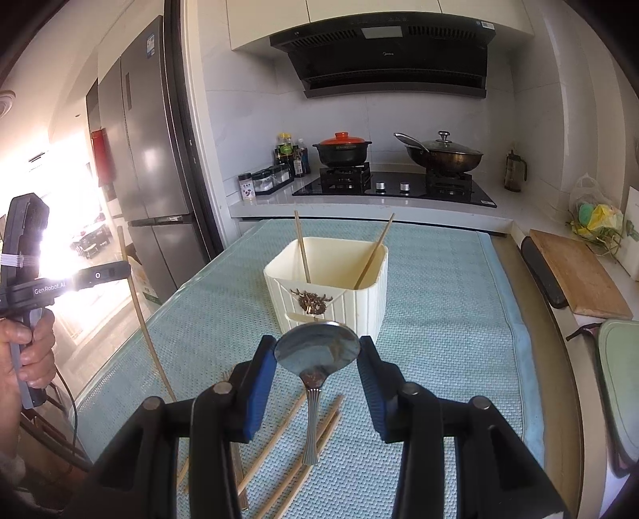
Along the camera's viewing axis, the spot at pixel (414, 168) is 1076 mm out.
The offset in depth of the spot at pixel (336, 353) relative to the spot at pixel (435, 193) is -651 mm.
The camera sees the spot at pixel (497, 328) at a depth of 330 mm.
